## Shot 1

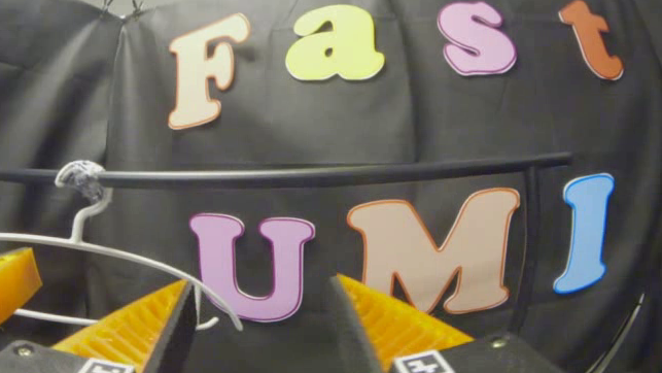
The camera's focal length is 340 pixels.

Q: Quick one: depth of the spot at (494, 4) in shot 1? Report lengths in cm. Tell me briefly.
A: 69.5 cm from the camera.
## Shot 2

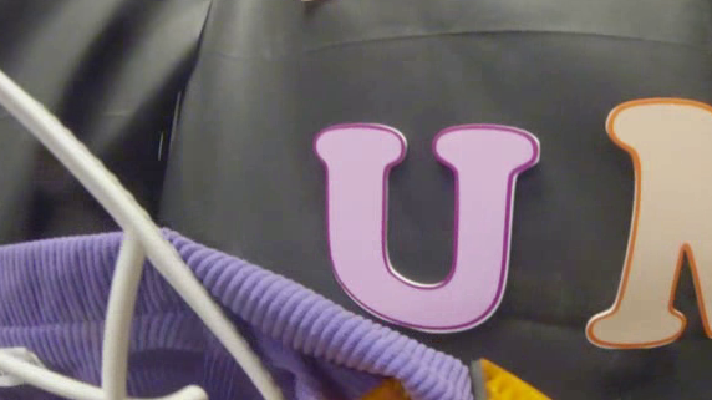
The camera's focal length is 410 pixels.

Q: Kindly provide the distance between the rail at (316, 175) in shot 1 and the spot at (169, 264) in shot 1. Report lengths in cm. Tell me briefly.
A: Close to 59.5 cm.
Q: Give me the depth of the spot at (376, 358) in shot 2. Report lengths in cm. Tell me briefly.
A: Estimated at 11.2 cm.
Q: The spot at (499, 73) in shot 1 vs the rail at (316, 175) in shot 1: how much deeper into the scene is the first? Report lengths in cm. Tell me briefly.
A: Something like 38.0 cm.
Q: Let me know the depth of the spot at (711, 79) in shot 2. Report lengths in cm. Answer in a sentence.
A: I'd estimate 26.6 cm.
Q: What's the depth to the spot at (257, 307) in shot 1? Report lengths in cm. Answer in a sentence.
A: It's about 64.4 cm away.
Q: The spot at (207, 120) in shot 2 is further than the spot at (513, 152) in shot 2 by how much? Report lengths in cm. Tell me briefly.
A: Just about 26.0 cm.
